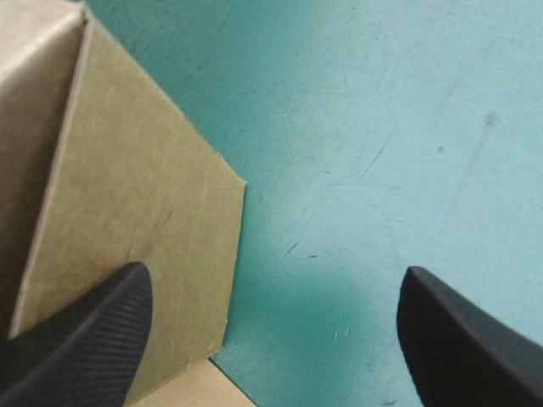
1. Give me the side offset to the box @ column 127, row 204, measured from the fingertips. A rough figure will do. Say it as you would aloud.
Left: four centimetres
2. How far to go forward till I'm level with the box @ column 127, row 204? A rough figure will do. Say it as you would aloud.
One centimetre
